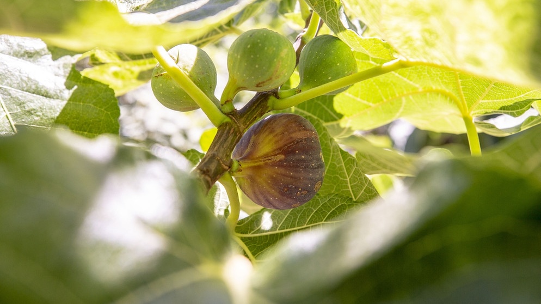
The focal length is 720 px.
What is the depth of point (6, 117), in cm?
37.1
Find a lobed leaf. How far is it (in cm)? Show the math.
Position in the image: (318, 208)
Edge pixels: (250, 252), (355, 158)
Size in pixels = √((355 - 250)² + (252 - 158)²) = 141 px
True size ≈ 7.5 cm
Depth = focal length · true size / size in pixels = 720 · 7.5 / 141 = 38.3 cm
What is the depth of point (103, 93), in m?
0.403
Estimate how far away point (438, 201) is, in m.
0.224
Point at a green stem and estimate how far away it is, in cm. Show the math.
Position in the image: (335, 85)
Edge pixels: (270, 106), (403, 62)
Size in pixels = √((403 - 270)² + (106 - 62)²) = 140 px
True size ≈ 6.7 cm
Depth = focal length · true size / size in pixels = 720 · 6.7 / 140 = 34.5 cm
